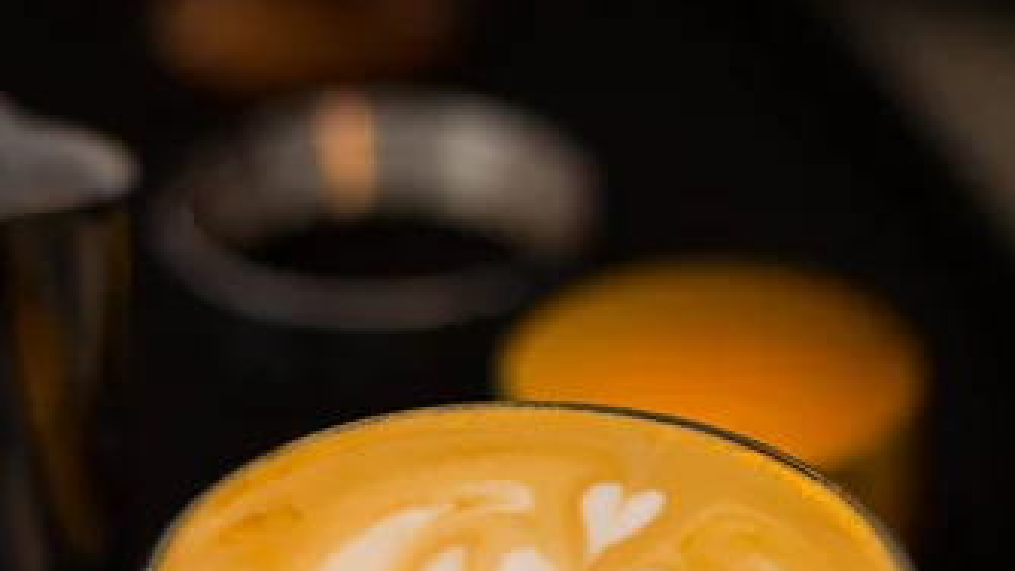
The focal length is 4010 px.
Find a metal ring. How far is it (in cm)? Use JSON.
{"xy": [372, 183], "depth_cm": 71.6}
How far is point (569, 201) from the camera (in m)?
0.72
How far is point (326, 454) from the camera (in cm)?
45.1
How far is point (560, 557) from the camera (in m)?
0.44
